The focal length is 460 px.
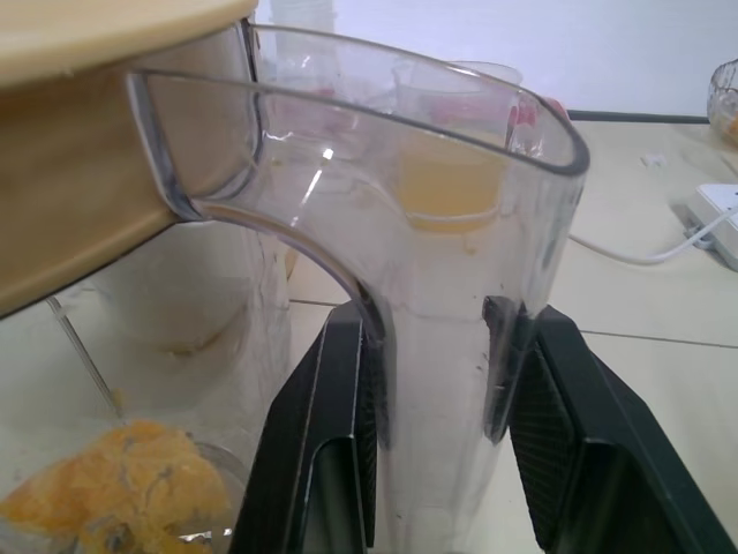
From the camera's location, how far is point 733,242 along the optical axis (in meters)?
0.305

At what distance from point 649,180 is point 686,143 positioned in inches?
4.67

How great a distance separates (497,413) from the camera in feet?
0.262

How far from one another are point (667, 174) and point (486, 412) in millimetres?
431

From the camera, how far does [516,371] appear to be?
76 mm

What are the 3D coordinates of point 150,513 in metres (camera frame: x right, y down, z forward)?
(-0.063, 0.069, 0.131)

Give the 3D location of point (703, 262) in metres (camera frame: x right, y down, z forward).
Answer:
(0.230, -0.010, 0.303)

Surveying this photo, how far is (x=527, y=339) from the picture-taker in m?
0.073

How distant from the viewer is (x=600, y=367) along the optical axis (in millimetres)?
68

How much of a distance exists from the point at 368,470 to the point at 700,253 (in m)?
0.343

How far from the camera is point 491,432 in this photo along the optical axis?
8.3 centimetres

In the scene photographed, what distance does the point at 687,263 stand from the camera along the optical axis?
0.991 feet

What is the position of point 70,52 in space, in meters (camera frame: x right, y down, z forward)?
(-0.045, -0.034, 0.067)

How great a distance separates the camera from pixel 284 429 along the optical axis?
6.1cm

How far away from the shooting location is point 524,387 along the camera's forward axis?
0.244 feet

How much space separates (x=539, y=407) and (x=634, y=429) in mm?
13

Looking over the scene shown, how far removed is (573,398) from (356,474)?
32mm

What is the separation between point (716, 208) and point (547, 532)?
0.342 metres
